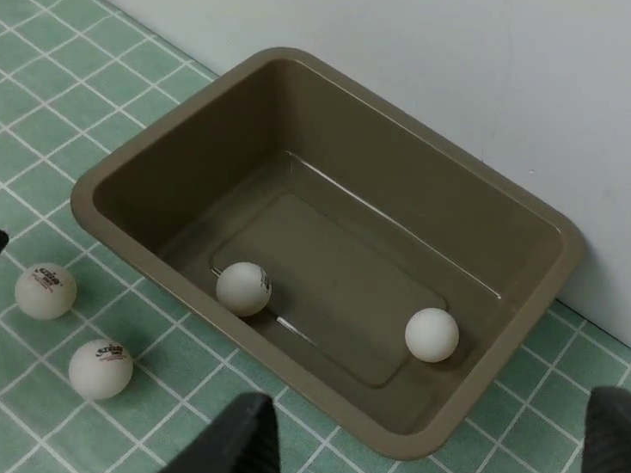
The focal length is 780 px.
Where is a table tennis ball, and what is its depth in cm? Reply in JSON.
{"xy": [431, 327], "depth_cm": 56.6}
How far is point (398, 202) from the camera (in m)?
0.642
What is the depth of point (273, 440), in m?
0.111
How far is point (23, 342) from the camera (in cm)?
55.3
